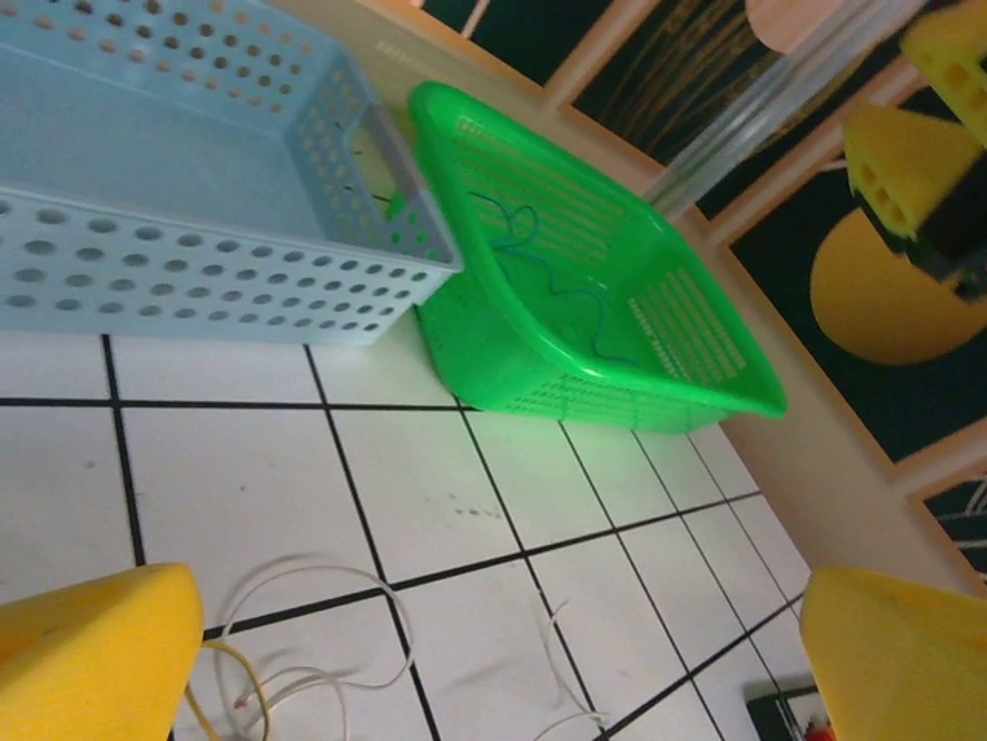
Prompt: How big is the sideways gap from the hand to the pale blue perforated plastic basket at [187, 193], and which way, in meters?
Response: Roughly 0.176 meters to the left.

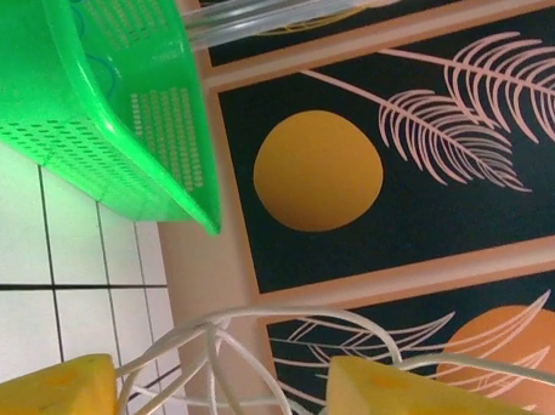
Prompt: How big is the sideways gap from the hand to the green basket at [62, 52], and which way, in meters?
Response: Roughly 0.068 meters to the left.

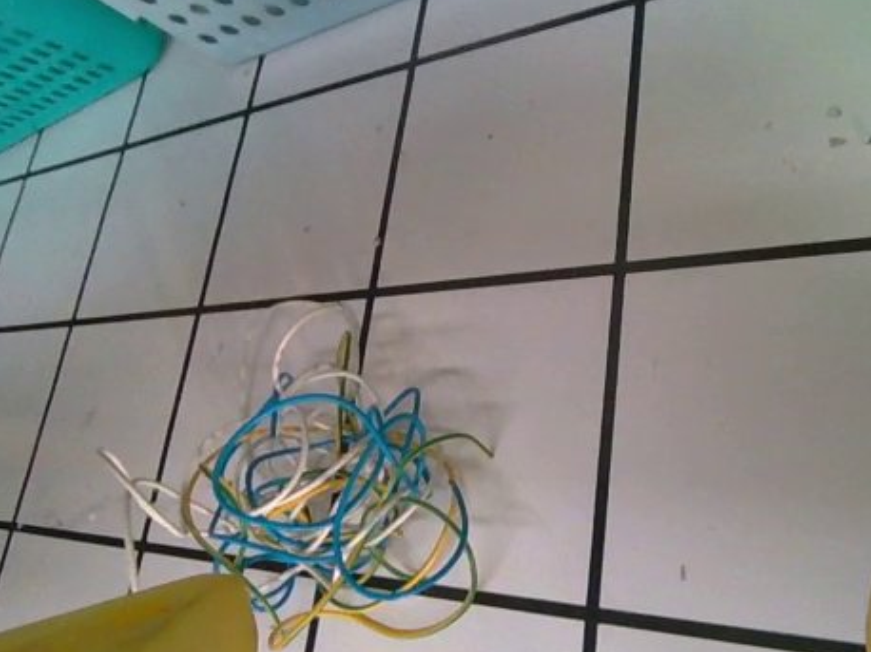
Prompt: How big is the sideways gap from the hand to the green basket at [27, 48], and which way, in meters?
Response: Roughly 0.260 meters to the left.

